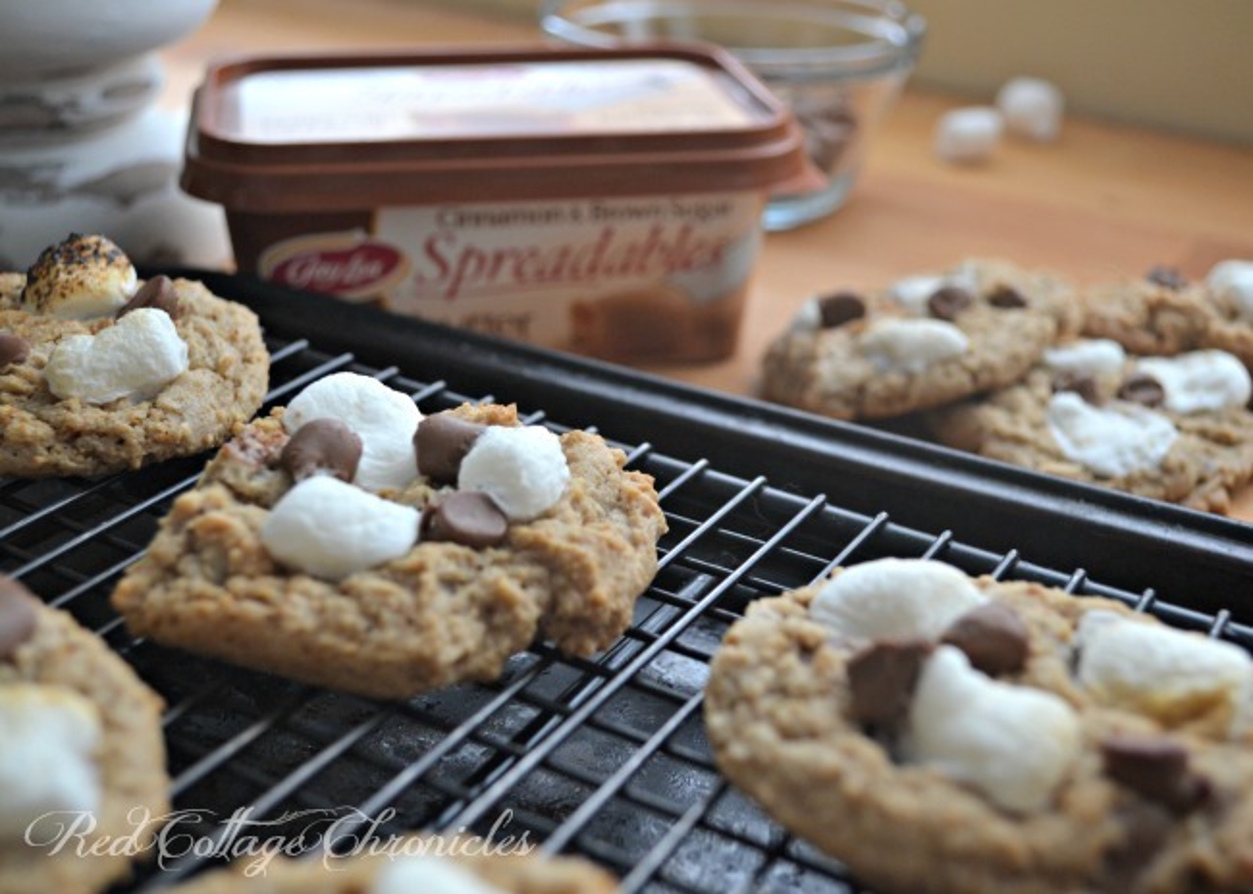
measured depth of the mini marshmallow at pixel x=895, y=600 (cm):
28.0
farther target (the cookie at pixel x=396, y=544, the margarine tub at pixel x=506, y=189):
margarine tub
further back: point x=386, y=415 or the chocolate chip at pixel x=1155, y=771:
point x=386, y=415
camera proximity point x=644, y=241 vs point x=914, y=465:
point x=914, y=465
the tub lid camera depth (cm):
39.7
dist the chocolate chip at pixel x=1155, y=771 to point x=644, y=241 (cm):
17.4
direct distance the margarine tub at pixel x=506, y=189–the mini marshmallow at pixel x=895, y=600 (cm):
13.8
point x=386, y=120 range from camera (cm):
39.8
